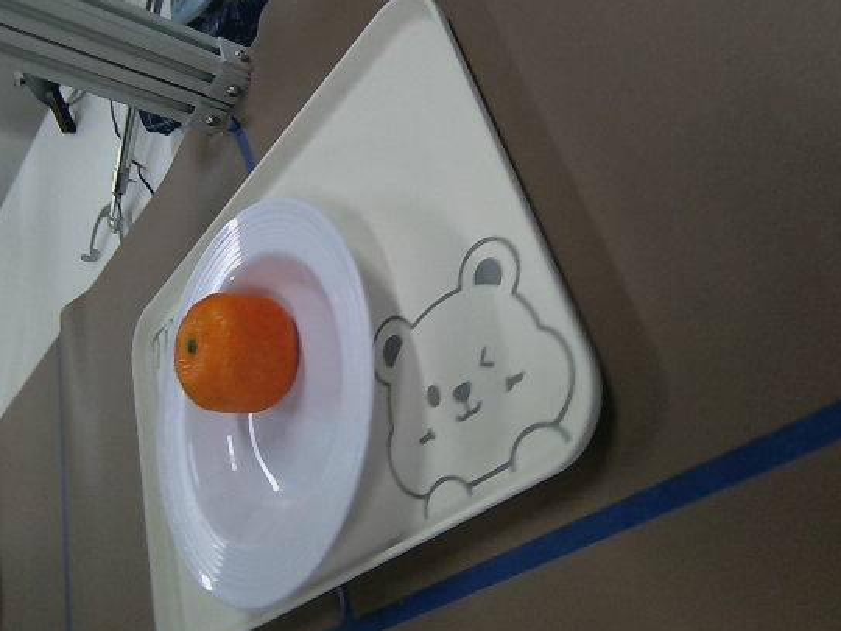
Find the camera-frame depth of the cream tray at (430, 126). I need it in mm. 370
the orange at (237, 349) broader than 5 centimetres yes
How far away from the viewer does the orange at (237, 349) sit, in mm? 397
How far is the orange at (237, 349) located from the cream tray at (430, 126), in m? 0.159
